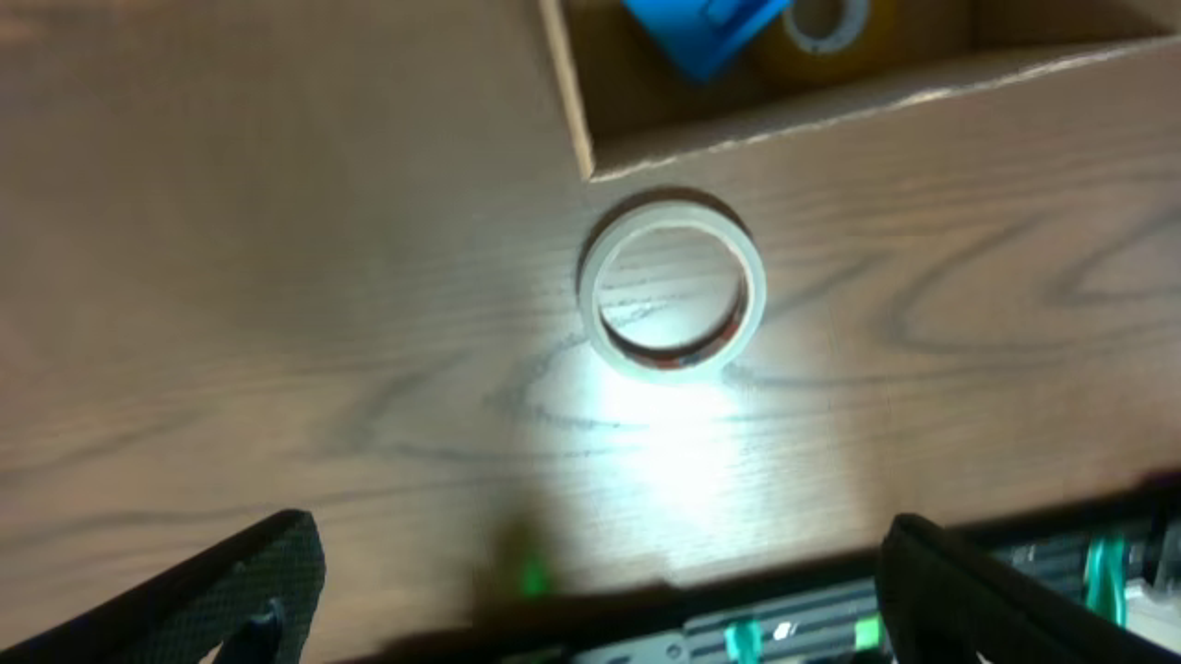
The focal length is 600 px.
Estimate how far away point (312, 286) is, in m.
0.293
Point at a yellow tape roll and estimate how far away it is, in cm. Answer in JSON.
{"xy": [822, 47], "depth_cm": 26.2}
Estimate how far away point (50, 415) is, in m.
0.311
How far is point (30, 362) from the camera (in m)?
0.299
